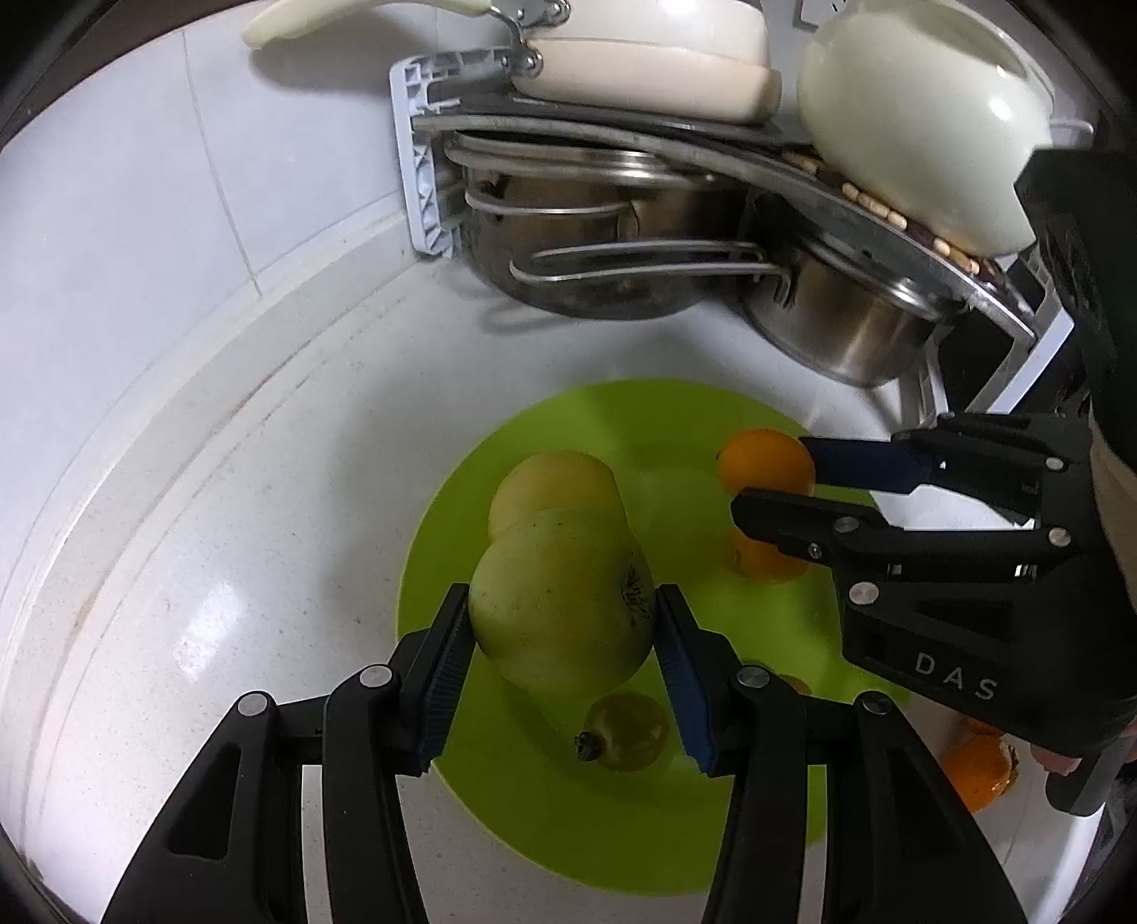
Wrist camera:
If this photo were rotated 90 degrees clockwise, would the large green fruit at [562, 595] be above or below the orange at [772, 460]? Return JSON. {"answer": "above"}
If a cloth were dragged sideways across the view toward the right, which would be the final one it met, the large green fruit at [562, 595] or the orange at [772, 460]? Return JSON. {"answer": "the orange"}
